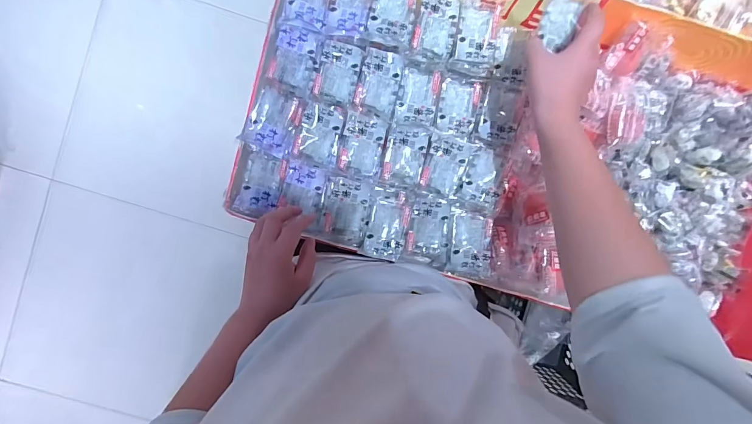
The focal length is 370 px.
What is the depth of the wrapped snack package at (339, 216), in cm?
58.3
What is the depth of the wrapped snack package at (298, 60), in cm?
56.6
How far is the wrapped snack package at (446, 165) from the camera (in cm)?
57.8
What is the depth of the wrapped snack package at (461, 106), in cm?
58.0
